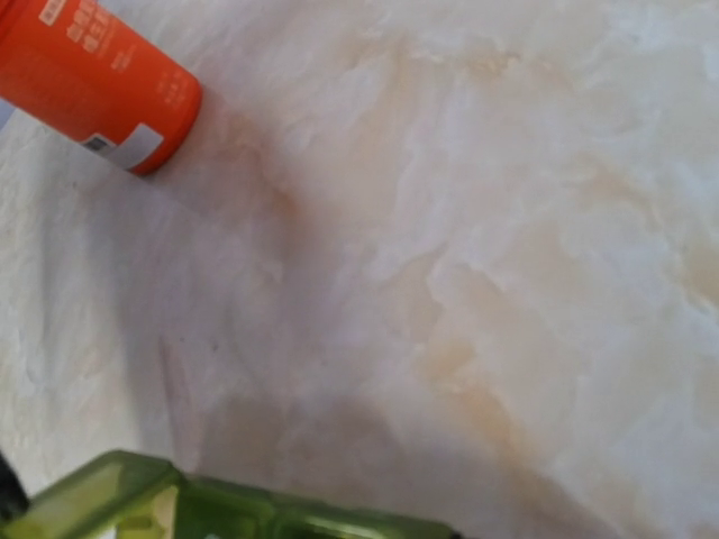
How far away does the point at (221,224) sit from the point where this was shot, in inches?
7.6
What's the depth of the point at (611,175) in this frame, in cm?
11.4
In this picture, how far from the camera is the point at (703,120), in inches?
4.2
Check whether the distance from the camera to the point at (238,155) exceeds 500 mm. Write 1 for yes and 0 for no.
0
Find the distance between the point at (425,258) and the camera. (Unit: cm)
13.6
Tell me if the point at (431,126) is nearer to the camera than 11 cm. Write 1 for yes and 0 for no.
0
